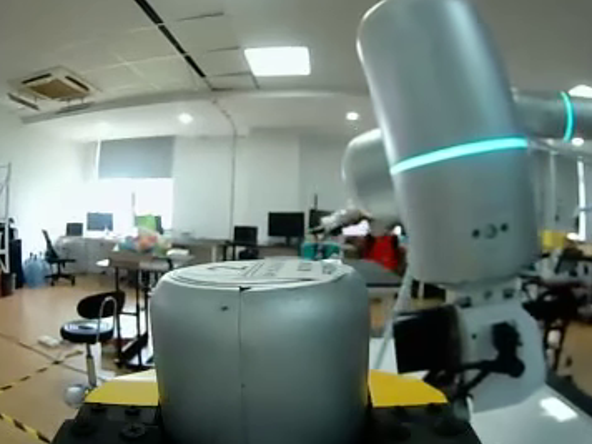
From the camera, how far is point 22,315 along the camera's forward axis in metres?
2.700

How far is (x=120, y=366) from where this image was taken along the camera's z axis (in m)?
2.060

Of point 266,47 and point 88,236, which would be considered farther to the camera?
point 88,236

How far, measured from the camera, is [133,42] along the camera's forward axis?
8.683 feet

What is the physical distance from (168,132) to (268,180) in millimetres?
1710

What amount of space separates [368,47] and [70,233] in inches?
231.74

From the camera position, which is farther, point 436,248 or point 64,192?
point 64,192

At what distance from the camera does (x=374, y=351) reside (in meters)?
0.685

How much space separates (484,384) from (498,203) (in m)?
0.110

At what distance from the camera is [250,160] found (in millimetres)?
5007

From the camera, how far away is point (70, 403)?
146.7 cm

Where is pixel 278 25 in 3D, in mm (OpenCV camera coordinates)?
(-124, -1639, 2616)

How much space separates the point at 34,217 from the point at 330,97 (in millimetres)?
4586

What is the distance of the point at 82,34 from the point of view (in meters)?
2.314

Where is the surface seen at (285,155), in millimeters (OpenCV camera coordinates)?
(-150, -955, 5003)

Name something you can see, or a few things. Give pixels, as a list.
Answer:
- probe (261, 428)

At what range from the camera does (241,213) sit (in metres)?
4.980
